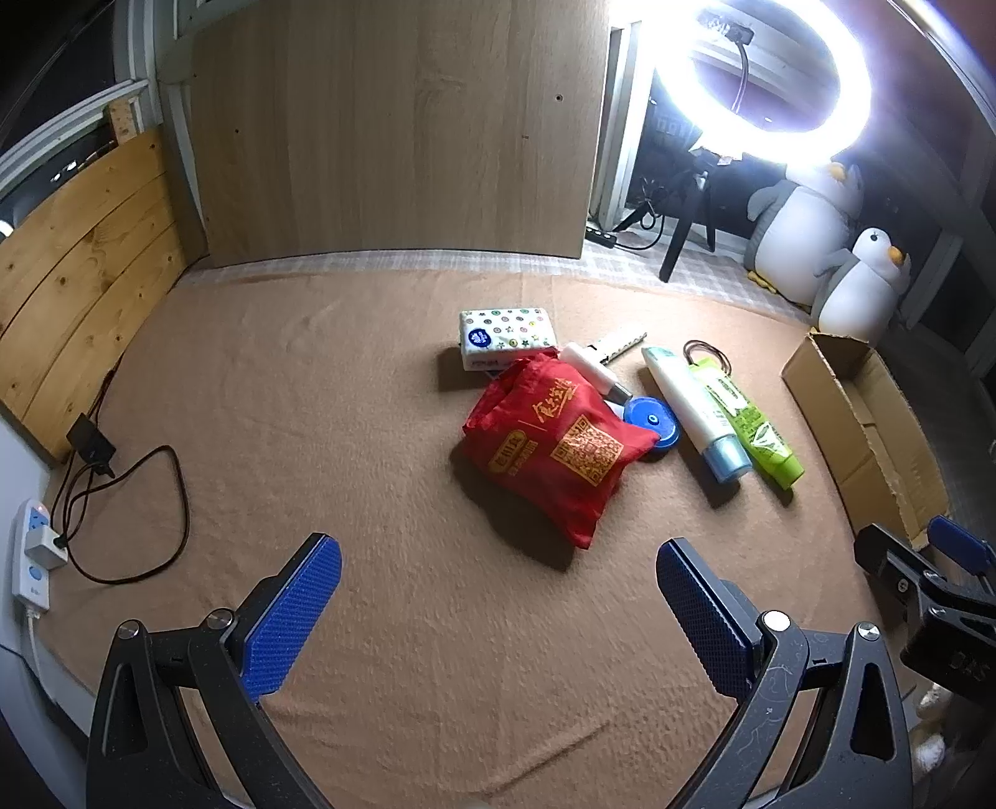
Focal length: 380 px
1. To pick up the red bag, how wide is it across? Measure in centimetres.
11.6 cm
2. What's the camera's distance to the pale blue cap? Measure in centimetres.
25.8 cm
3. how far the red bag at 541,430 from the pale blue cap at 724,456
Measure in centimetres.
14.9 cm
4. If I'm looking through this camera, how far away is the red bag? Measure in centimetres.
24.1 cm
